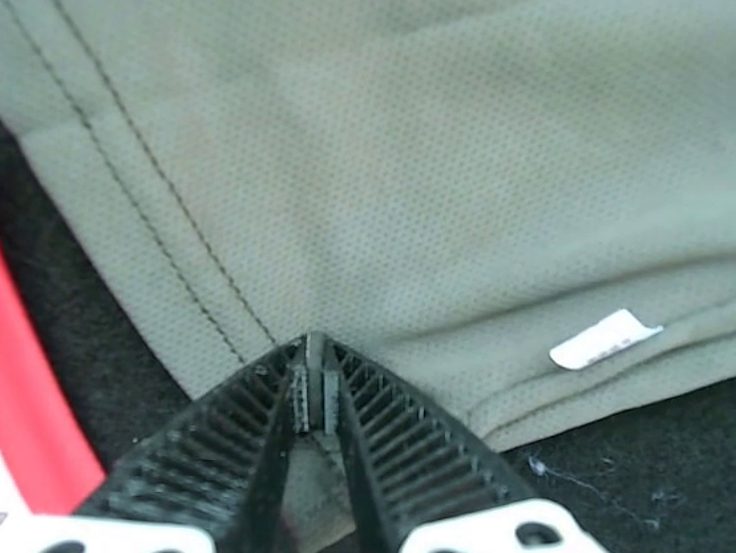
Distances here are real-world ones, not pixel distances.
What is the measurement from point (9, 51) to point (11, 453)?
8.3cm

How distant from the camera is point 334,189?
134 mm

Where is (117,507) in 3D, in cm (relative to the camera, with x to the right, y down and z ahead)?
(-3.6, 3.3, 8.8)

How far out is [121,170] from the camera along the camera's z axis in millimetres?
132

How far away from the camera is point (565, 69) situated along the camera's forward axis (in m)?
0.13

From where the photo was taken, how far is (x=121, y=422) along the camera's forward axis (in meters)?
0.13

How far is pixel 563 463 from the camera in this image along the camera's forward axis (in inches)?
5.69

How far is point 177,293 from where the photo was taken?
0.436 ft

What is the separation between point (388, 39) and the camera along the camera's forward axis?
11.8 cm

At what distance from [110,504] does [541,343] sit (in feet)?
0.32

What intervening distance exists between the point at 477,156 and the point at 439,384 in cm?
5.2

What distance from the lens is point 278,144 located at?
134 millimetres

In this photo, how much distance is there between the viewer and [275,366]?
0.13 metres

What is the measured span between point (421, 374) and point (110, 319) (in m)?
0.07

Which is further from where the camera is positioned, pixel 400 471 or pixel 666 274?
pixel 666 274

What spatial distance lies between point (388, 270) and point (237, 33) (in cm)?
5.8

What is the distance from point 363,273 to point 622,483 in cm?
7.9

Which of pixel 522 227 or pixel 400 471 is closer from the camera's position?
pixel 400 471

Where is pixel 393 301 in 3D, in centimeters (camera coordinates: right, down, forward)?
(0.6, 0.5, 13.5)

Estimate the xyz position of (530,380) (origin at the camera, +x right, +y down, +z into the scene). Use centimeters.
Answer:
(3.8, 2.5, 14.3)
